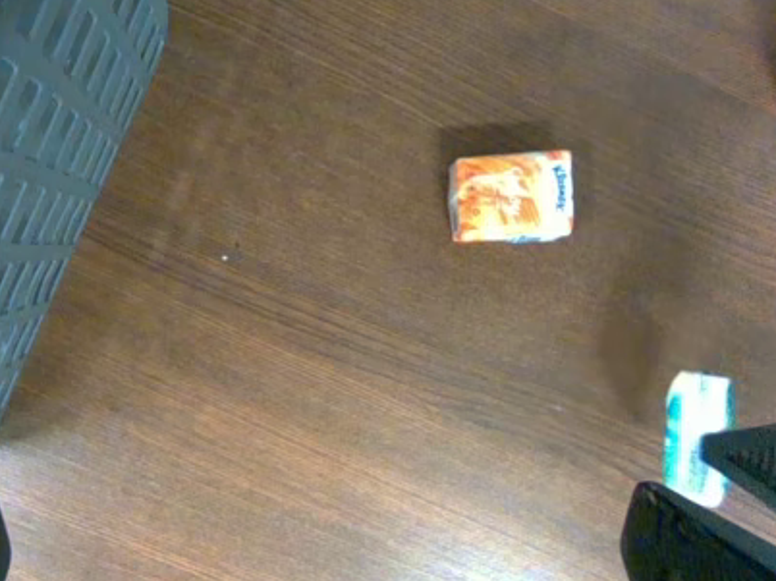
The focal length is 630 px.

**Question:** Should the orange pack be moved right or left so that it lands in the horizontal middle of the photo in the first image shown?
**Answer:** left

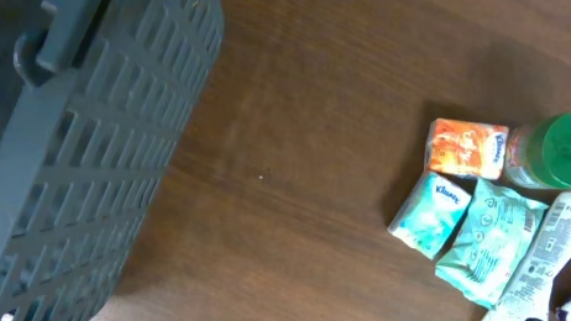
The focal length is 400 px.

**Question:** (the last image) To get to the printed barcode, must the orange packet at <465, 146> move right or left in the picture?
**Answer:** right

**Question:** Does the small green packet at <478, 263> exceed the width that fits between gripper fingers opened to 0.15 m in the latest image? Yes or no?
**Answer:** No

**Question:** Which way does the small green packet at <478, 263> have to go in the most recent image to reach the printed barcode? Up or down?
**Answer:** up

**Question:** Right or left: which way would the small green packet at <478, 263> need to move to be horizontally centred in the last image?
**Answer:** left

